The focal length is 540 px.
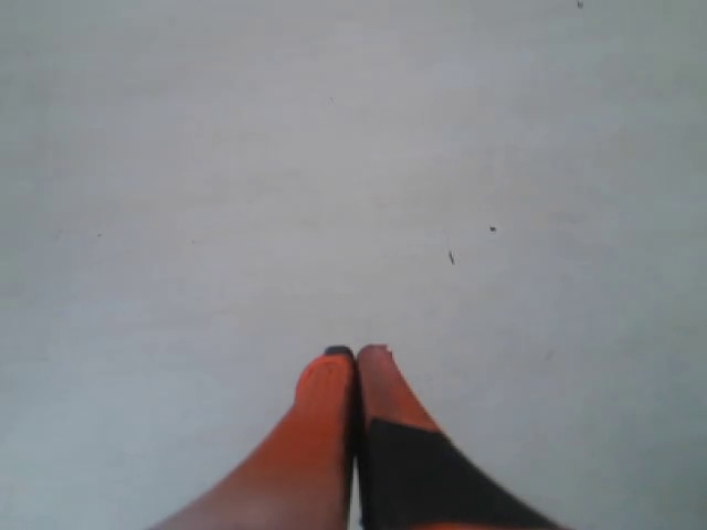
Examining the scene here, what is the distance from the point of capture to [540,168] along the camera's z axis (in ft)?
1.287

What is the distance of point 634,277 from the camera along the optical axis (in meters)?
0.353

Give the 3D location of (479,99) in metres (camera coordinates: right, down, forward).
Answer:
(0.099, -0.109, 0.422)

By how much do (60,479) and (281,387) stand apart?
130 mm

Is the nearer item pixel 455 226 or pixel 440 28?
pixel 455 226

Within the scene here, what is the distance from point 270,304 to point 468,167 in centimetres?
17.3

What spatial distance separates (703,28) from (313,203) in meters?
0.353

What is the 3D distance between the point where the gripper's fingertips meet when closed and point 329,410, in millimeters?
32

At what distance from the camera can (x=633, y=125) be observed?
407mm

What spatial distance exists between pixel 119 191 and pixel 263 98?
0.421 ft

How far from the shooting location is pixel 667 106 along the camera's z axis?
413 mm

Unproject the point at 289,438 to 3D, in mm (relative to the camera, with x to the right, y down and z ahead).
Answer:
(-9, 29, 79)

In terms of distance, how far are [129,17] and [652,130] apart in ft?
1.416

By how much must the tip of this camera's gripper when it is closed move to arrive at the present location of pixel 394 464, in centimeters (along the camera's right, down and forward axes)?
(0.4, -0.2, -4.6)

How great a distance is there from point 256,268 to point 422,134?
0.524ft

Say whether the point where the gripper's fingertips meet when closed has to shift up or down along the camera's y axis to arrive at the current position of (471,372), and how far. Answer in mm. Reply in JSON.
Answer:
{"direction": "down", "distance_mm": 48}

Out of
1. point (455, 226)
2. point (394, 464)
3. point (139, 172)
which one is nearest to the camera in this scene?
point (394, 464)

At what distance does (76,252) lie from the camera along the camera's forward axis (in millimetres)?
372

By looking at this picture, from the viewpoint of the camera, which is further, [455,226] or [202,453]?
[455,226]

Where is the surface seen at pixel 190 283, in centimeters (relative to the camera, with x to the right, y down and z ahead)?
(-10.6, 2.8, 35.9)

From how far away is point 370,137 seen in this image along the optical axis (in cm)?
40.9

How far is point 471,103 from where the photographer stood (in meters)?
0.421

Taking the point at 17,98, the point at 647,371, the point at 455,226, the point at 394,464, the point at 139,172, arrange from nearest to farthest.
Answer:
the point at 394,464 → the point at 647,371 → the point at 455,226 → the point at 139,172 → the point at 17,98

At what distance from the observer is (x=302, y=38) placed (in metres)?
0.456

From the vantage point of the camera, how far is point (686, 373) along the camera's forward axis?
324mm

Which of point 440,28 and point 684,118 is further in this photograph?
point 440,28

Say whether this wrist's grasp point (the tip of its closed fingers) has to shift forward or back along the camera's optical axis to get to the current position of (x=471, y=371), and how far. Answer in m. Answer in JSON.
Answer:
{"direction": "forward", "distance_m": 0.209}
